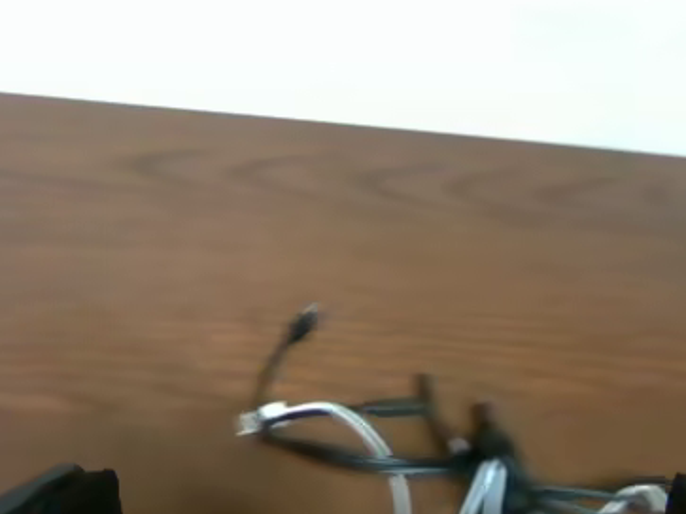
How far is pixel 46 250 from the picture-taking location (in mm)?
446

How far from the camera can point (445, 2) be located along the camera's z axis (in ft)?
1.903

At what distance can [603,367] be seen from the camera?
1.467ft

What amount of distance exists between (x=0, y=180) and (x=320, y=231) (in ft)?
0.803

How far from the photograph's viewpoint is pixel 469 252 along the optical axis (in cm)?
52.3

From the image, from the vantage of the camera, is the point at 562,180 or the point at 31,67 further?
the point at 562,180

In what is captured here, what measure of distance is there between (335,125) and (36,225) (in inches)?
11.81

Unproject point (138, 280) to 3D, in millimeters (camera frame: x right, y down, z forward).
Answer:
(-139, 17, 438)

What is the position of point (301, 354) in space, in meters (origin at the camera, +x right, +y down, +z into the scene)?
(-0.027, 0.065, 0.412)

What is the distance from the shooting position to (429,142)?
2.132 feet

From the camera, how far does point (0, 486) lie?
31.8cm

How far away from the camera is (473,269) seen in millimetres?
507

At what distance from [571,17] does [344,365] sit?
1.417 ft

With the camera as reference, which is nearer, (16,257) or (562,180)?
(16,257)

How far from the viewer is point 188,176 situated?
0.536 meters

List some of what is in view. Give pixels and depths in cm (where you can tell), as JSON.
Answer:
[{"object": "white cord", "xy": [403, 507]}, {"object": "dark knot", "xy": [511, 503], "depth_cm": 29.5}, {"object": "black cord", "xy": [369, 463]}]

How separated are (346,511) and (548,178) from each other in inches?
17.23
